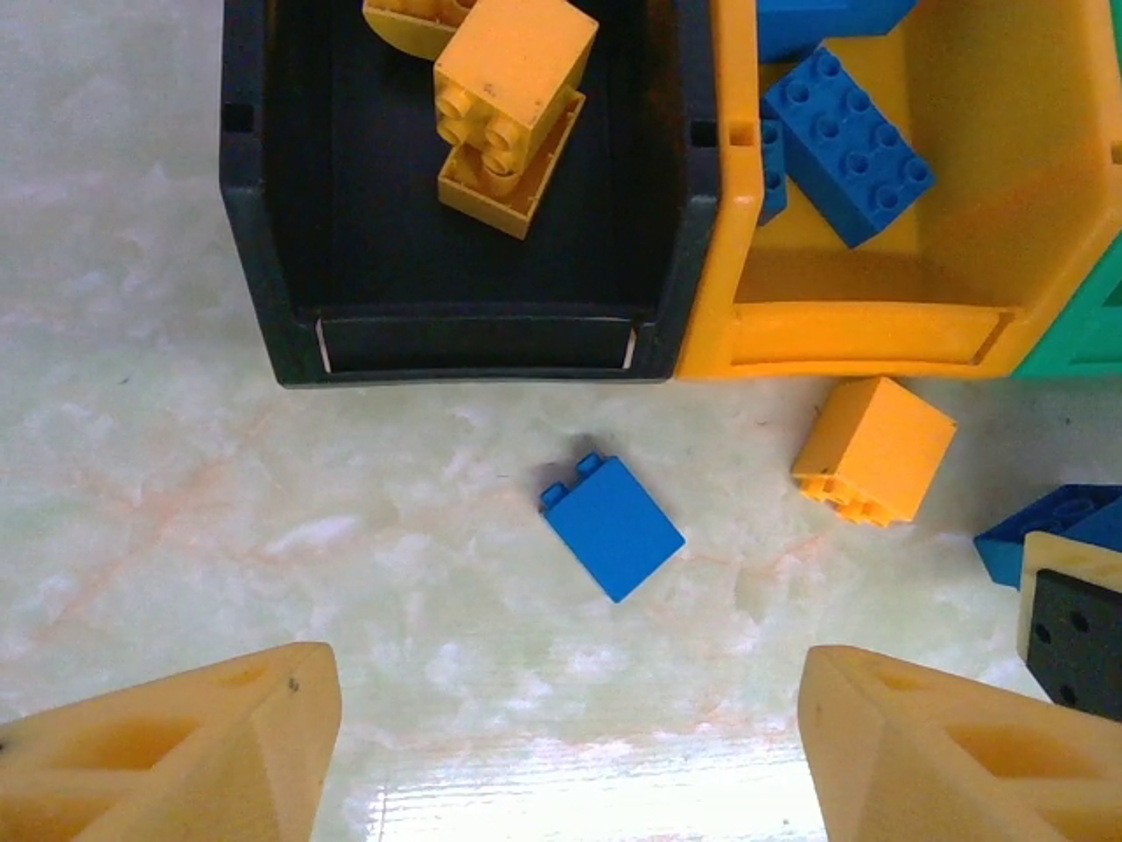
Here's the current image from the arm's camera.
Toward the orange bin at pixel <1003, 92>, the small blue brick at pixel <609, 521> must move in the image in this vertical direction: up.
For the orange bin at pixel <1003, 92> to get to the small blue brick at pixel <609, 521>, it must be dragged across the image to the left.
